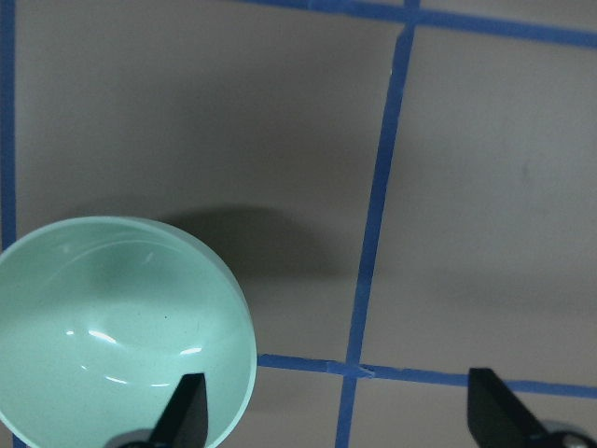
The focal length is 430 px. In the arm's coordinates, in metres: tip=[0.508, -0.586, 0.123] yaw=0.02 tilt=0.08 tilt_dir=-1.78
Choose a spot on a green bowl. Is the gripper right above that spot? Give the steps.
Green bowl: pixel (118, 305)
Where the gripper would land: (324, 276)
Gap right in the image ≈ -0.132 m
Gap up in the image ≈ -0.014 m
Image right, in the arm's axes = (cos(yaw), sin(yaw)) = (cos(0.02), sin(0.02)) = (1.000, 0.020)
Image up, in the arm's axes = (-sin(yaw), cos(yaw)) = (-0.020, 1.000)
Move = gap right × image right + gap up × image up = -0.132 × (1.000, 0.020) + (-0.014) × (-0.020, 1.000) = (-0.132, -0.017) m
Target = tip + move = (0.508, -0.586) + (-0.132, -0.017) = (0.376, -0.603) m
Distance to move = √((-0.132)² + (-0.017)²) = 0.133 m
Lined up (within 0.02 m)? 0.133 ≥ 0.02, so no
